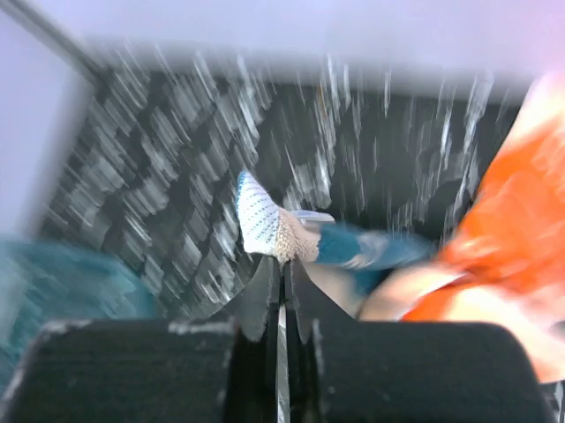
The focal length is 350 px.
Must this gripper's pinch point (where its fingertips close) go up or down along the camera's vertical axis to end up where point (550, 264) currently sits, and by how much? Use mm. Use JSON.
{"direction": "down", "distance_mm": 40}

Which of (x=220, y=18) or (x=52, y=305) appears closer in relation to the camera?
(x=220, y=18)

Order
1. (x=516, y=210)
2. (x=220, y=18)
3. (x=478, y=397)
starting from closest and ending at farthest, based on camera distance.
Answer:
(x=478, y=397) < (x=516, y=210) < (x=220, y=18)

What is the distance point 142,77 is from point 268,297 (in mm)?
741

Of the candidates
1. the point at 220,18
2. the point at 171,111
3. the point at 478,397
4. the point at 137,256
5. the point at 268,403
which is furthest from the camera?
the point at 171,111

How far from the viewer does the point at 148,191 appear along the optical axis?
631 mm

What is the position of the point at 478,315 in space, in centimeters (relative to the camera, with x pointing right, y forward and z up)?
(19.5, 34.8, -10.2)

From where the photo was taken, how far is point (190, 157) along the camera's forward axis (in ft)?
2.062

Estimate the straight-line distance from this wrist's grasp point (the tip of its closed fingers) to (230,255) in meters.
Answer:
0.425

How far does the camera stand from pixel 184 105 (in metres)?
0.662

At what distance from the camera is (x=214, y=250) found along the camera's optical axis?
57.1cm

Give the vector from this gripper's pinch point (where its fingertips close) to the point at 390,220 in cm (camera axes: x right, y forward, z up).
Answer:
(15.9, 36.9, 1.1)

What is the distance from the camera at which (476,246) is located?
44.9 cm

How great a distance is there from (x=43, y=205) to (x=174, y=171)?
0.950 ft

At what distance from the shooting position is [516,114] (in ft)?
1.690

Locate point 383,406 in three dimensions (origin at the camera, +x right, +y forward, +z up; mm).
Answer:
(8, 30, -17)

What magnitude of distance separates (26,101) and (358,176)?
24.52 inches

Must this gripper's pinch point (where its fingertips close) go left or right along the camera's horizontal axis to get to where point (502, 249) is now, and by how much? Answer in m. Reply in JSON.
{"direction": "right", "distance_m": 0.275}

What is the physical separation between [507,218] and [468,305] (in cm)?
15.9

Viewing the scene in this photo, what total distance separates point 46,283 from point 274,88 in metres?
0.550

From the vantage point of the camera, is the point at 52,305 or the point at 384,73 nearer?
the point at 384,73

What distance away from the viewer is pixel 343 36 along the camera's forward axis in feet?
1.576

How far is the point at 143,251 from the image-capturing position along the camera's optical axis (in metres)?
0.602

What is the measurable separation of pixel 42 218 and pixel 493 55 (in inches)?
31.93

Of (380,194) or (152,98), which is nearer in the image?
(380,194)

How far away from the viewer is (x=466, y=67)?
0.476m

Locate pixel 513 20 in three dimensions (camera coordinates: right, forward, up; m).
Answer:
(0.257, 0.387, 0.221)
